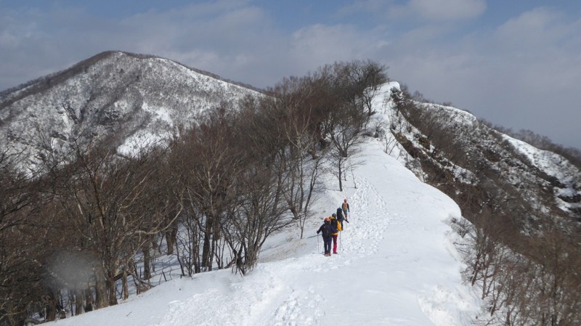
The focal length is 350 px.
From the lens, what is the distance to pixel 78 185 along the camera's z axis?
522 inches

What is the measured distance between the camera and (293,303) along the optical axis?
10.1 m

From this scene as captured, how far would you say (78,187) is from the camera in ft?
44.0

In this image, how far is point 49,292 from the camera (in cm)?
1608

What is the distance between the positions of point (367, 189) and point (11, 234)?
22.8 meters

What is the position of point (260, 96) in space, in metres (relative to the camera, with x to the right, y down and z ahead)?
(-3.84, -8.43, 44.69)

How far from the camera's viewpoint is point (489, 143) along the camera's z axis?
6334 centimetres

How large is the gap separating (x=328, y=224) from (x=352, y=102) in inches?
1239

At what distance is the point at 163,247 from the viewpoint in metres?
29.3

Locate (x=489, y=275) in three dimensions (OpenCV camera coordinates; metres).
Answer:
(8.71, 4.94, 15.37)

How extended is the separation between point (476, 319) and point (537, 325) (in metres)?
1.88

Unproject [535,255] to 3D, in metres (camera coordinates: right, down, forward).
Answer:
(10.00, 3.76, 14.29)

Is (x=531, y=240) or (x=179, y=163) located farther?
(x=179, y=163)

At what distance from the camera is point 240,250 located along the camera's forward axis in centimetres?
1395

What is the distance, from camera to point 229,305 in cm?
1003

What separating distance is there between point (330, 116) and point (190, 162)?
755 inches

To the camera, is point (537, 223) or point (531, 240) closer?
point (531, 240)

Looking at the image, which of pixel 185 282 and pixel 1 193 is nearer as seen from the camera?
pixel 1 193

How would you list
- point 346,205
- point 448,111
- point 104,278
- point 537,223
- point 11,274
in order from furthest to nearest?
point 448,111 > point 537,223 > point 346,205 > point 104,278 > point 11,274

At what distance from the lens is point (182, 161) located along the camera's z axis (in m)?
22.1

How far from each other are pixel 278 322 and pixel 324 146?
30343mm

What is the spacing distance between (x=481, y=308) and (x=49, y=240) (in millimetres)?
17501

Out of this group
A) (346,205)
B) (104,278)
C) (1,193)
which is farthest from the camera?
(346,205)
